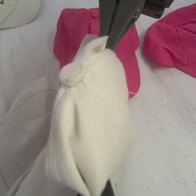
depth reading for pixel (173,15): 17.0in
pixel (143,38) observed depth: 17.2in
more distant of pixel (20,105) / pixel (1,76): pixel (1,76)
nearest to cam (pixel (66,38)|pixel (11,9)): pixel (66,38)
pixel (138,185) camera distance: 11.4in
